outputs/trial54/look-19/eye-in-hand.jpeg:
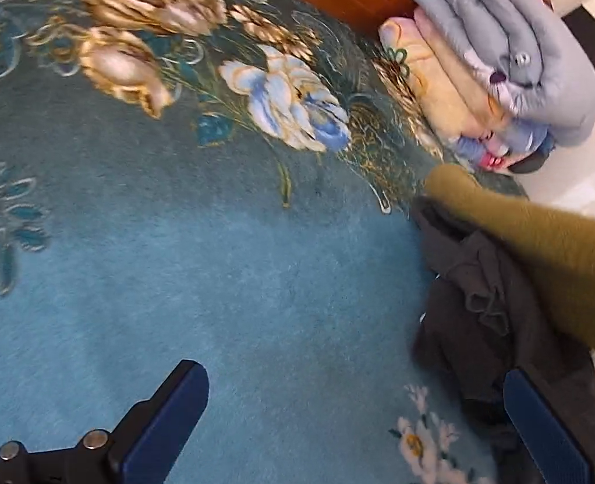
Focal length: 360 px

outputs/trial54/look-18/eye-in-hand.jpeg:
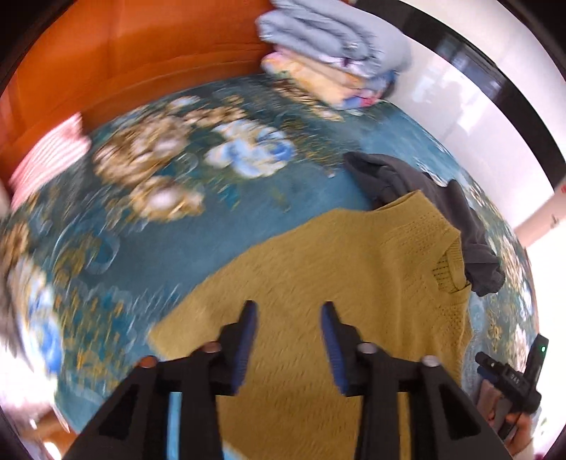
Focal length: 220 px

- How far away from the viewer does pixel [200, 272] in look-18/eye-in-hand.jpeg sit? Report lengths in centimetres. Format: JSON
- {"value_cm": 26.6}
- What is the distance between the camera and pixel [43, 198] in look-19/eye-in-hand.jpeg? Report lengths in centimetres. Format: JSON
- {"value_cm": 17.8}
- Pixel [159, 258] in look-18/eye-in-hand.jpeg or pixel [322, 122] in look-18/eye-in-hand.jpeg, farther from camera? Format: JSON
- {"value": "pixel [322, 122] in look-18/eye-in-hand.jpeg"}
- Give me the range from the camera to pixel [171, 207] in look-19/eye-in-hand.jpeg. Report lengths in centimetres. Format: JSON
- {"value_cm": 23.9}
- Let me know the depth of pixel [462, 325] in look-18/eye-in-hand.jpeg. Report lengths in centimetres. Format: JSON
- {"value_cm": 31.0}
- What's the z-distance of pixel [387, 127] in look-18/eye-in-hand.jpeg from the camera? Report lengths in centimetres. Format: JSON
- {"value_cm": 74.3}
